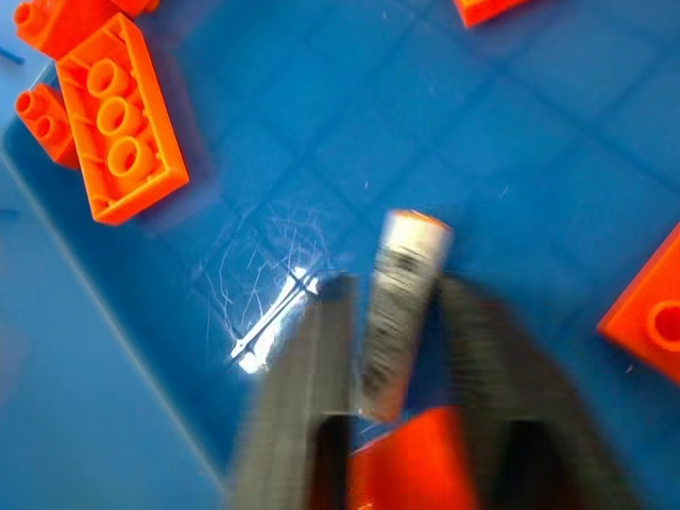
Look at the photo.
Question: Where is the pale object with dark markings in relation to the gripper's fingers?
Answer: Between the two fingers.

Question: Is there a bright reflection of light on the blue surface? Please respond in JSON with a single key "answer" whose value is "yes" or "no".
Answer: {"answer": "yes"}

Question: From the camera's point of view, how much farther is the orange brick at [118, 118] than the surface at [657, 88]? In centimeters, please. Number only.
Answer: 4.3

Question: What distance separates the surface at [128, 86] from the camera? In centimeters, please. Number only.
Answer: 14.4

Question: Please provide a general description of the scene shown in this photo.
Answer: Several bright orange-red toy bricks are scattered on a blue surface with a faint grid pattern, which is scratched and reflects a bright light. Two blurry dark gripper fingers extend from the bottom of the view, with a pale object bearing dark markings between them. One brick at the upper left lies with its hollow underside facing up.

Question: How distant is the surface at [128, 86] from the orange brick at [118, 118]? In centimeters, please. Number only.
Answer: 1.2

